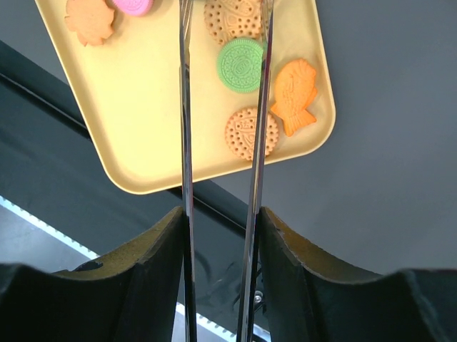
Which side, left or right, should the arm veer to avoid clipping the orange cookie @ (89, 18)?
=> Right.
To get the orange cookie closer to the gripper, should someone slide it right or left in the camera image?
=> Right.
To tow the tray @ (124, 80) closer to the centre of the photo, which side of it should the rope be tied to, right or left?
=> Right.
